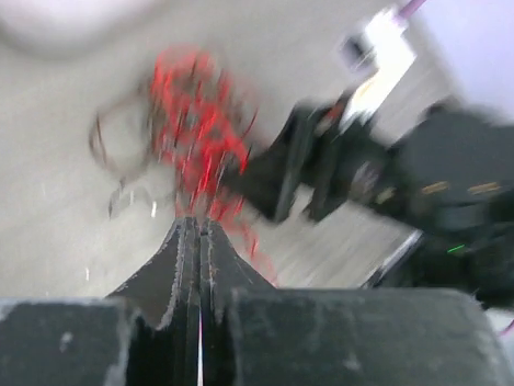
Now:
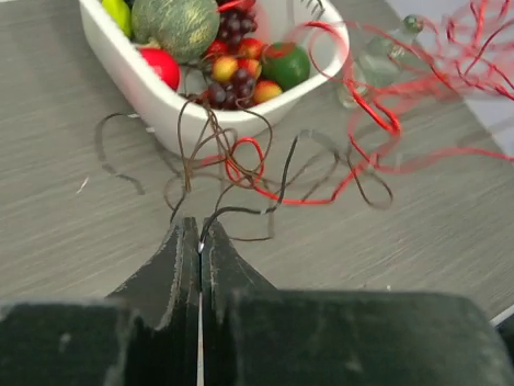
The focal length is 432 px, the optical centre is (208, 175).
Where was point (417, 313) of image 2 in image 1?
on the gripper
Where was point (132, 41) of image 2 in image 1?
out of view
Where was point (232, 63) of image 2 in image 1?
out of view
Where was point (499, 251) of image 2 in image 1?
hidden
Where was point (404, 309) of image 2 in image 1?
on the gripper
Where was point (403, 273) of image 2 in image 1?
hidden
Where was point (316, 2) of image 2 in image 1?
out of view
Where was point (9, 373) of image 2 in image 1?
on the gripper
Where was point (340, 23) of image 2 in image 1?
out of view
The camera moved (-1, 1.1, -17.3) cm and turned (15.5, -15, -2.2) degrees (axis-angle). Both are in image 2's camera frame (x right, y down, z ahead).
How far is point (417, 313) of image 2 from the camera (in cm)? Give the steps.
Same point in image 1: it moves with the camera, so can't triangulate
Estimated depth: about 3.4 cm
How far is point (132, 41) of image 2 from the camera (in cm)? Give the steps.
Same point in image 1: out of view, so can't triangulate
Estimated depth: about 61.1 cm
